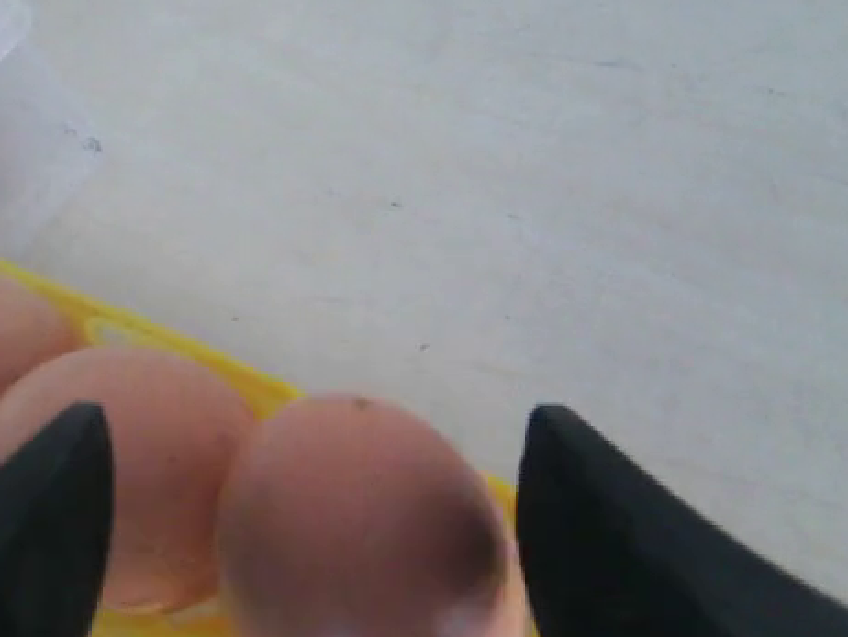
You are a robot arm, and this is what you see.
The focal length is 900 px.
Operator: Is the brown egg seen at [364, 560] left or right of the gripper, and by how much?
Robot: That's 0.2 inches to the right.
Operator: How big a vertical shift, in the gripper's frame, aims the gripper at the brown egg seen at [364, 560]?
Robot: Should be 0.1 inches down.
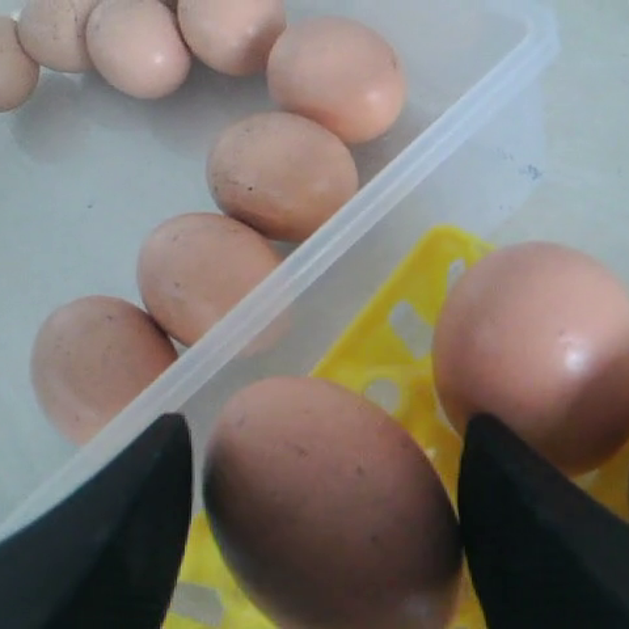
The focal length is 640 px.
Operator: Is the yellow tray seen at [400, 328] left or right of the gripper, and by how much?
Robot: That's 0.8 inches to the right.
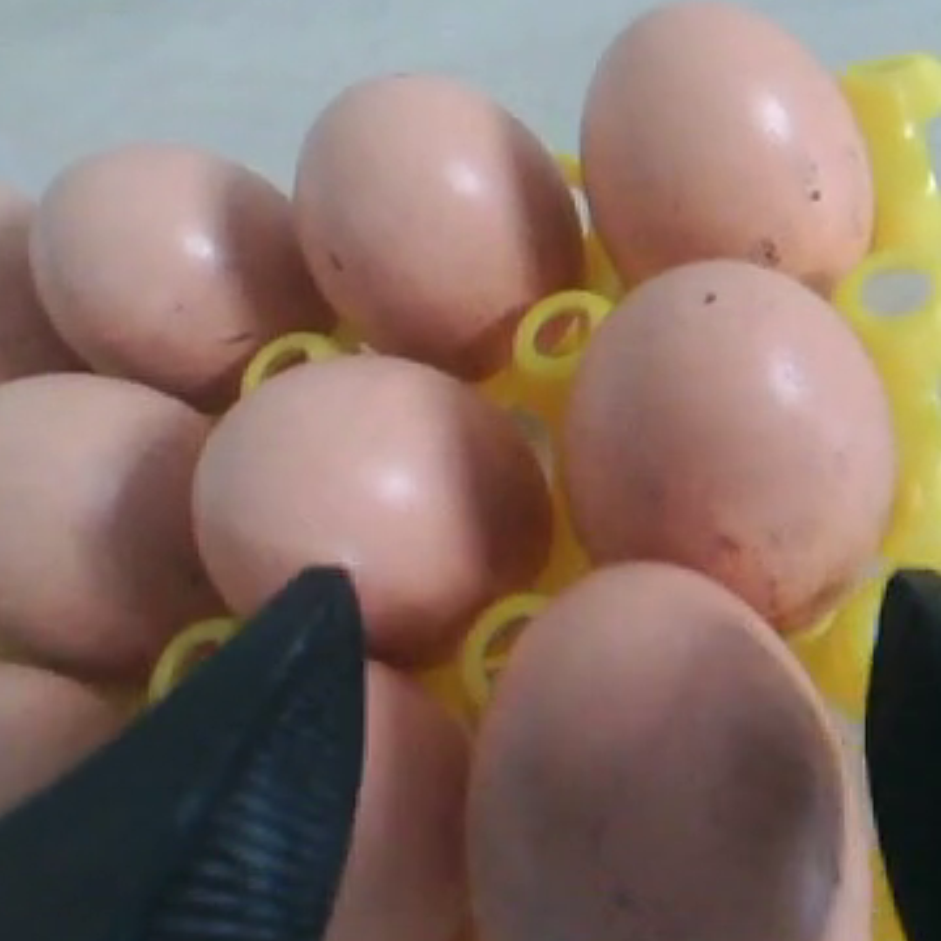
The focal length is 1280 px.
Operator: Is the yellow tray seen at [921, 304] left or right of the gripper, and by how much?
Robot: That's 1.6 inches to the right.
